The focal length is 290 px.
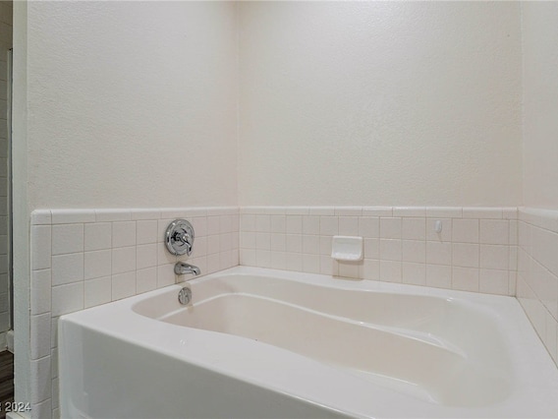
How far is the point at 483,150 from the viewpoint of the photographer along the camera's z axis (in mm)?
1141

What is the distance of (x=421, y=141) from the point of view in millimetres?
1247

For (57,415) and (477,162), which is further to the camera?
(477,162)

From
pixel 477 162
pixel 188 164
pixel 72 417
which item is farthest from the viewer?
pixel 188 164

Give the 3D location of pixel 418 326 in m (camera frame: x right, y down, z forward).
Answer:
(0.57, 0.47, 1.13)

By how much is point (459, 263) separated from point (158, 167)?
1.35 meters

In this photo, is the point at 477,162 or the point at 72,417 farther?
the point at 477,162

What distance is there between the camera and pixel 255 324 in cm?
142

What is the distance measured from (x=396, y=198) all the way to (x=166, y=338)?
3.52 ft

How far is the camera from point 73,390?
35.2 inches

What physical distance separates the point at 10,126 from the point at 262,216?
1.75 meters

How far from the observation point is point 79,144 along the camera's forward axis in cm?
101

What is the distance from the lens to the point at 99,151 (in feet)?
3.51

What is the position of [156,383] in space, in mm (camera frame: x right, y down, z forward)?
(-290, 413, 691)

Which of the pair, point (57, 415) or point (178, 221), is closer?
point (57, 415)

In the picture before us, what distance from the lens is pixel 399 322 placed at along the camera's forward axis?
116cm

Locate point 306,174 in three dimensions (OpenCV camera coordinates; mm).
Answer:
(152, -186, 1520)

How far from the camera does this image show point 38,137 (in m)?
0.91

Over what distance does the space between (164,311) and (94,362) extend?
36cm

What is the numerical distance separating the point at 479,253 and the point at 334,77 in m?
1.06

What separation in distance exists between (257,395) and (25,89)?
108 cm

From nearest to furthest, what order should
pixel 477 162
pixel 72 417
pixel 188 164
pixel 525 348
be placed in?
pixel 525 348 < pixel 72 417 < pixel 477 162 < pixel 188 164

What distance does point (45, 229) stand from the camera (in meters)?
0.91
